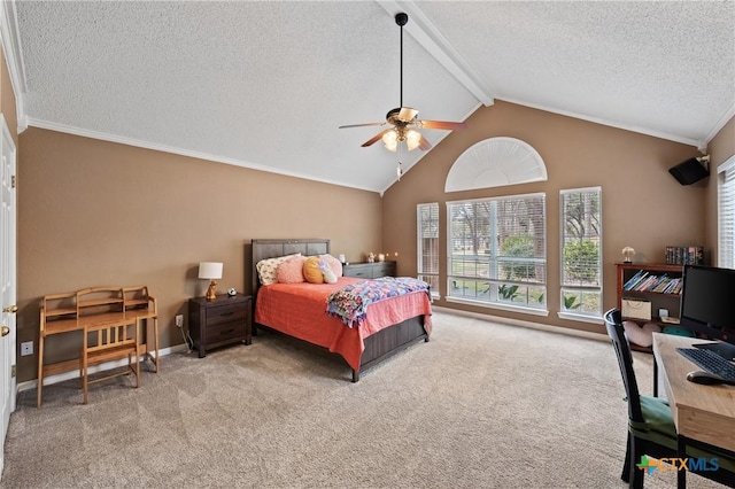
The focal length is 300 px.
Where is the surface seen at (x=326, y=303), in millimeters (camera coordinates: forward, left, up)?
(3250, 443, -643)

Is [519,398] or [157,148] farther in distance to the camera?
[157,148]

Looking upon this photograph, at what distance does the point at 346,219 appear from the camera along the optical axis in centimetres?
598

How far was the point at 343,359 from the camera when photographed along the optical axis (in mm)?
3289

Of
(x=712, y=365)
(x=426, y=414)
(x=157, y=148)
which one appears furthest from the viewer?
(x=157, y=148)

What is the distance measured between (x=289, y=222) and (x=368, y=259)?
1993 mm

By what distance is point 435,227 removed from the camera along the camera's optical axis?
5.89 m

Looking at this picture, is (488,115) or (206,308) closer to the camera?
(206,308)

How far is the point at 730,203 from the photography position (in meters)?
2.90

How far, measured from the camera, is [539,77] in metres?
3.50

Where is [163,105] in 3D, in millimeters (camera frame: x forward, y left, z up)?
(3133, 2135, 1461)

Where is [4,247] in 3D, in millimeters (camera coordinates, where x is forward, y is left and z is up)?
(2047, 2487, -20)

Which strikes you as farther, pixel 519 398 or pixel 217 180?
pixel 217 180

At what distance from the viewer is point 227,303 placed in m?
3.76

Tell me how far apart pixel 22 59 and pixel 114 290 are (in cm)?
216

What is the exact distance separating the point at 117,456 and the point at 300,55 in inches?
143

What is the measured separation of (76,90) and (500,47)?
4098 mm

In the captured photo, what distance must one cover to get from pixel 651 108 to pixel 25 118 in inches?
240

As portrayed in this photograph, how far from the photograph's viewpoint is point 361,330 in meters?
3.00

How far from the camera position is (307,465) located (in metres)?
1.88

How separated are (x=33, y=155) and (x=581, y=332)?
265 inches

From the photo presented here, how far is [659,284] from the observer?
3.54m

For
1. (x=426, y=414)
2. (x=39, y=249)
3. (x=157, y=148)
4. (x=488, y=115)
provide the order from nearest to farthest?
(x=426, y=414) < (x=39, y=249) < (x=157, y=148) < (x=488, y=115)
